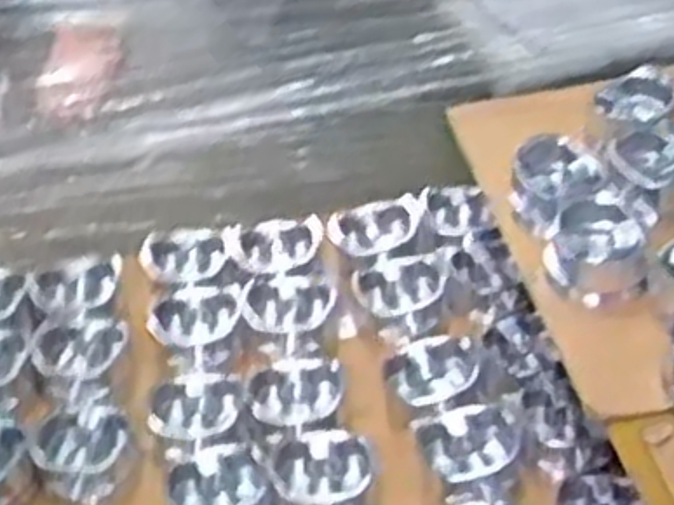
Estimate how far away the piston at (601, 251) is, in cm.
86.8
